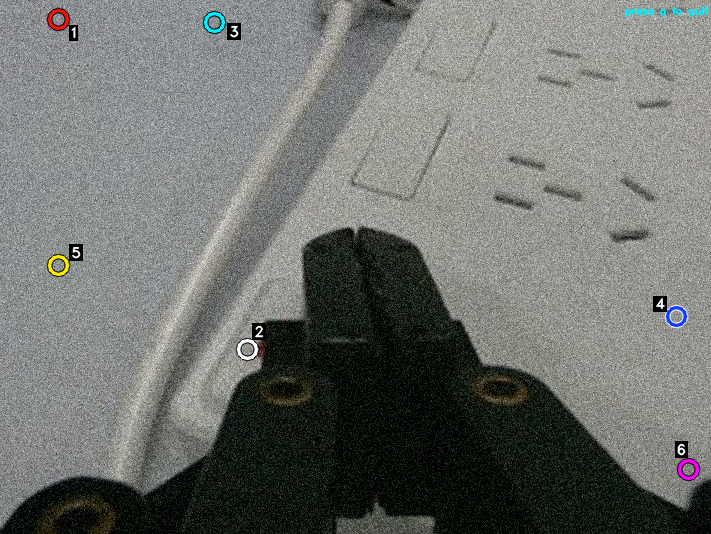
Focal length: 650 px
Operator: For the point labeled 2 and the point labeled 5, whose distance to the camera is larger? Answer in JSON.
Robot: {"value": "point labeled 5"}
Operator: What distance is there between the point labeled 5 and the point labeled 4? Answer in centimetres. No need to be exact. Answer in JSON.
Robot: {"value_cm": 14}
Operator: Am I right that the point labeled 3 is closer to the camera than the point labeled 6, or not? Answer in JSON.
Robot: {"value": false}
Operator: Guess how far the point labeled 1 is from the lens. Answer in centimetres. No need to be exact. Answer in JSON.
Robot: {"value_cm": 23}
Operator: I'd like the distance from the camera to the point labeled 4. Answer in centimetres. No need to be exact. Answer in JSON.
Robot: {"value_cm": 12}
